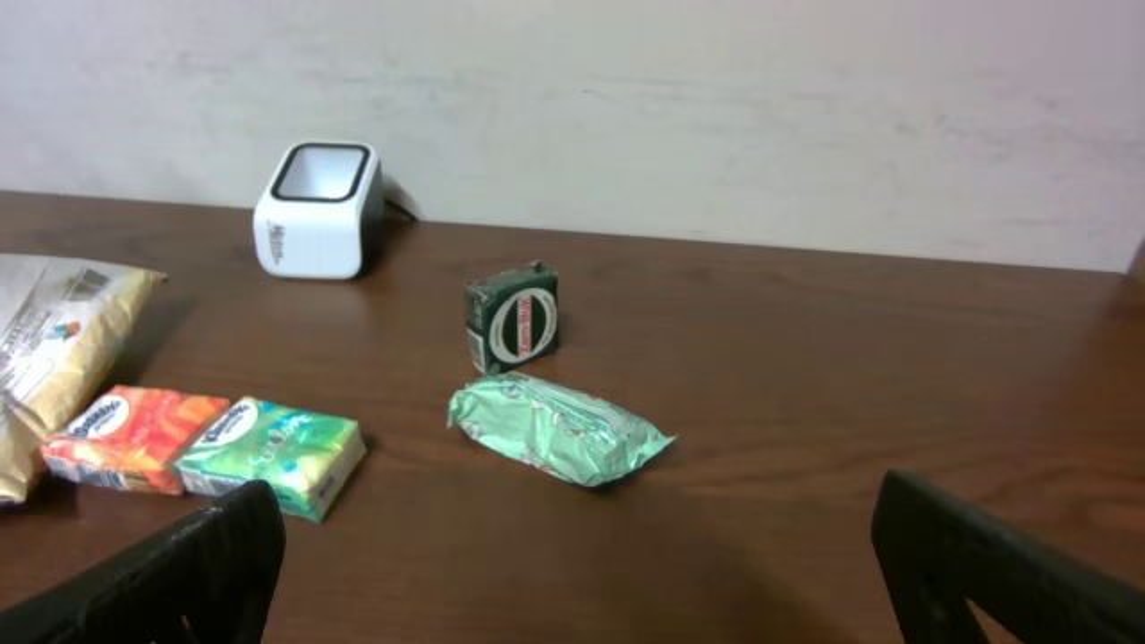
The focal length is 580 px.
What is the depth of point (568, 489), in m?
0.311
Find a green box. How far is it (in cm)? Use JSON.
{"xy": [510, 297], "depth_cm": 37.1}
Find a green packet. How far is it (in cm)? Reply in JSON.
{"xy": [542, 423], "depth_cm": 31.0}
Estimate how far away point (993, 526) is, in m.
0.073
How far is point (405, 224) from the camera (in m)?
0.600
